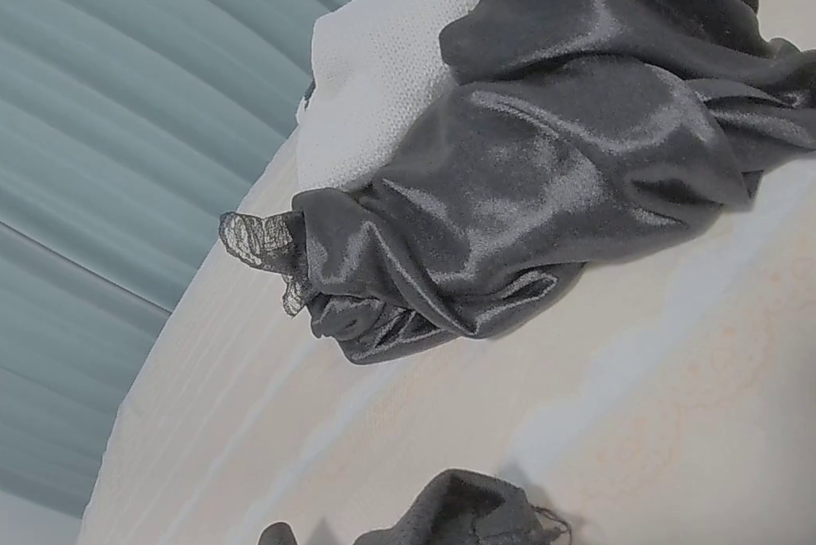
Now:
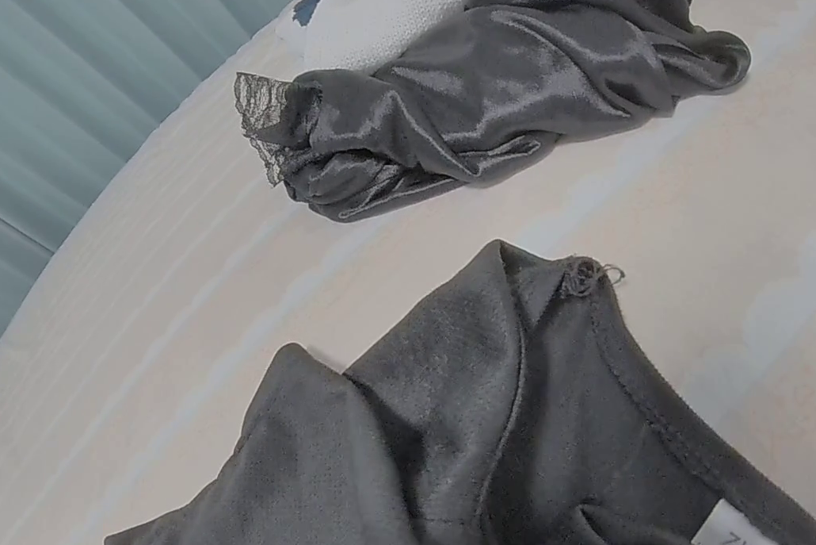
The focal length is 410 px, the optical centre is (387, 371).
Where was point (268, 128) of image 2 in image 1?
[271, 262]
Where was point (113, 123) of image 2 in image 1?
[215, 193]
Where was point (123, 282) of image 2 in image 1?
[206, 375]
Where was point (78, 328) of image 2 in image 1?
[174, 412]
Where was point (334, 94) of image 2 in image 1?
[320, 223]
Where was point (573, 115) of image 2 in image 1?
[597, 234]
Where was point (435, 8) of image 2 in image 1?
[420, 88]
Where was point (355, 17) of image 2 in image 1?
[338, 118]
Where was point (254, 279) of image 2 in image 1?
[285, 417]
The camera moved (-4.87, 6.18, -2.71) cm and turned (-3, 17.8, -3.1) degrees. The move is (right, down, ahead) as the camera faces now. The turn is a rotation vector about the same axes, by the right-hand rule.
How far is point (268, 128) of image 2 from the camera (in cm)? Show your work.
In image 1: (271, 262)
Lens distortion: too large to triangulate
Depth ≈ 19.7 cm
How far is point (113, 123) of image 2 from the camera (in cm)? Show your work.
In image 1: (215, 193)
Lens distortion: too large to triangulate
Depth ≈ 102.7 cm
